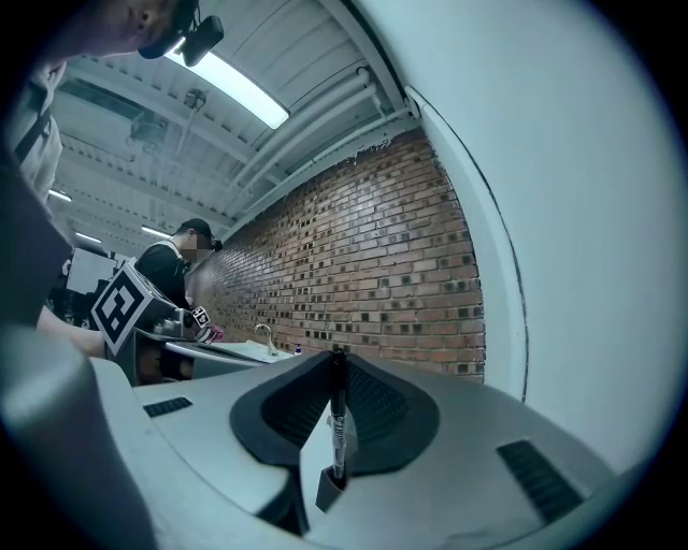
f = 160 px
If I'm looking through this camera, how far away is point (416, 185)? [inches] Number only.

33.9

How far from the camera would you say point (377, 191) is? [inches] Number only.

39.4

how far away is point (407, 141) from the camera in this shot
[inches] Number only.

37.8

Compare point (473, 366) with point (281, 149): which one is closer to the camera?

point (473, 366)

